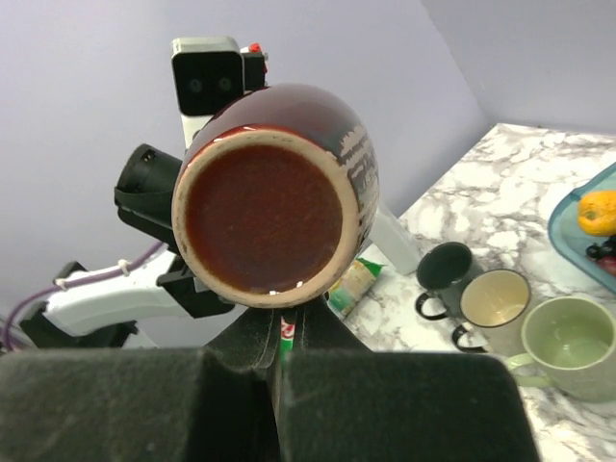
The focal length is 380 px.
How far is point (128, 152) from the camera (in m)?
0.703
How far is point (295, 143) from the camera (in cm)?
7.8
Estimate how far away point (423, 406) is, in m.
0.031
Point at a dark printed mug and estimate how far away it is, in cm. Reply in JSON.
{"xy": [276, 192], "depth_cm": 8.4}
